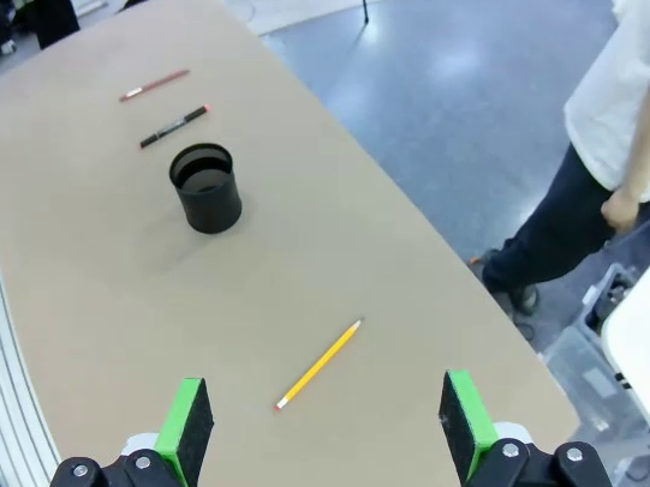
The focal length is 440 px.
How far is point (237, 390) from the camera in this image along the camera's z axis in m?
0.496

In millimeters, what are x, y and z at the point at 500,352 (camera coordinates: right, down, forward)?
(233, 142, 534)

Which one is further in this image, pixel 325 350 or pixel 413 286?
pixel 413 286

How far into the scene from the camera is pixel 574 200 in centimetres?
94.1

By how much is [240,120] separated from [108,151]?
0.231 m

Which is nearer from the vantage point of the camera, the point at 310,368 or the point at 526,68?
the point at 310,368

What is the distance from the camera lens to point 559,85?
230.5cm

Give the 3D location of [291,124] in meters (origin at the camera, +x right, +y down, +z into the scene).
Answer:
(-0.055, -0.197, 0.700)

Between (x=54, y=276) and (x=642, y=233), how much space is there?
238.1 centimetres

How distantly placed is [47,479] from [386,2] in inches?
117.63

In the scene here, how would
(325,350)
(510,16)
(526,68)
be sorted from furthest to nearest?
(510,16)
(526,68)
(325,350)

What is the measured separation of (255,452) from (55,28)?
2.084m

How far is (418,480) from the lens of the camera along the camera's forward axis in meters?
0.453

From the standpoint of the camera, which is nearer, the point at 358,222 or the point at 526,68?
the point at 358,222

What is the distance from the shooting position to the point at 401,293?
0.567 m

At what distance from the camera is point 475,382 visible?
1.685ft

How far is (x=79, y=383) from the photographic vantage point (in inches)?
19.02

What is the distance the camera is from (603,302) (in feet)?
4.573

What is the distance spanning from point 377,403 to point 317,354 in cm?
9.5

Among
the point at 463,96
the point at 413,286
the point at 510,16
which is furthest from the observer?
the point at 510,16

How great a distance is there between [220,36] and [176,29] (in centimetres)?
11.4

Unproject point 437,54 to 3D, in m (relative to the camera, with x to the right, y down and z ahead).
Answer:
(0.658, -1.107, 2.330)

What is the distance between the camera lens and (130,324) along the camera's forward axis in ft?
1.729
